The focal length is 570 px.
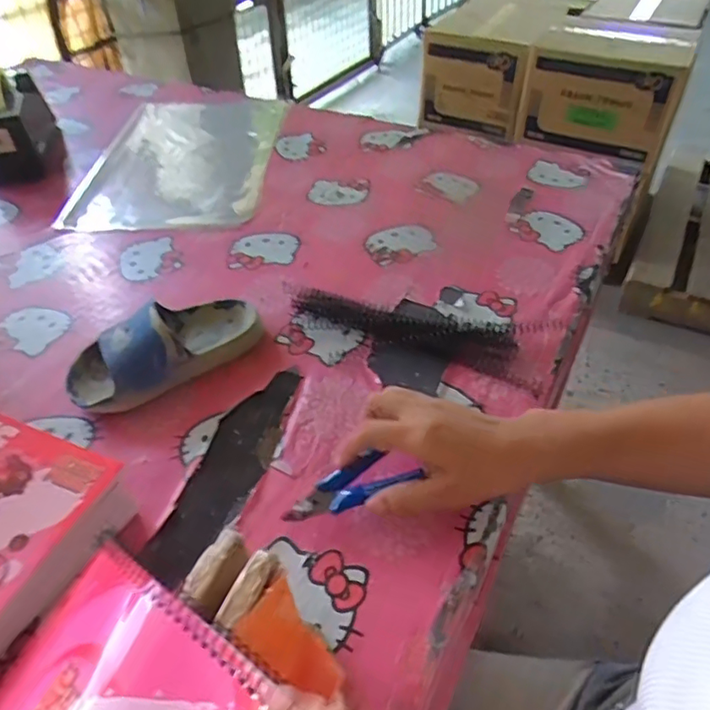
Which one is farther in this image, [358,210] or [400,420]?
[358,210]

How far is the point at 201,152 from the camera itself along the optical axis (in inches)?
33.64

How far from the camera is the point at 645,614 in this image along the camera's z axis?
123.9 centimetres

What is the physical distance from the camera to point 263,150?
0.873 meters

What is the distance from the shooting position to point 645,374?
158.5 cm

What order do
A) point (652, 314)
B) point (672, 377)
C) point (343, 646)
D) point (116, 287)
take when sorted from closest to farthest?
point (343, 646)
point (116, 287)
point (672, 377)
point (652, 314)

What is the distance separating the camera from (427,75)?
1.862m

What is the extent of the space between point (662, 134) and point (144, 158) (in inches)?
58.50

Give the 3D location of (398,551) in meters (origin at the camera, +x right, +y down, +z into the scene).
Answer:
(0.030, 0.136, 0.395)

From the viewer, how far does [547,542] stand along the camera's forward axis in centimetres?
129.4

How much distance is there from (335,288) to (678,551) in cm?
106.2

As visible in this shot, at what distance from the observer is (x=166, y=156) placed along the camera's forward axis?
84.4cm

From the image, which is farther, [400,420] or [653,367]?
[653,367]

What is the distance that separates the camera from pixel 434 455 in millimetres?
372

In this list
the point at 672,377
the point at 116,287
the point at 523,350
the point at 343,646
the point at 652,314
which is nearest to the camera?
the point at 343,646

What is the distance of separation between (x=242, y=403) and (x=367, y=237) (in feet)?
0.956

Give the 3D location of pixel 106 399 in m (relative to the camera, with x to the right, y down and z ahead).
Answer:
(-0.212, 0.038, 0.485)

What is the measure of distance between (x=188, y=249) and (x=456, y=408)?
0.416 meters

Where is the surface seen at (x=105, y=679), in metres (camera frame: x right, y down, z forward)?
(-0.106, 0.137, 0.241)

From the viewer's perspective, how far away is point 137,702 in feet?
0.760

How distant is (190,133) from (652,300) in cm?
143.6

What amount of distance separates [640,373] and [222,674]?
5.271 feet

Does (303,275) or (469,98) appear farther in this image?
(469,98)
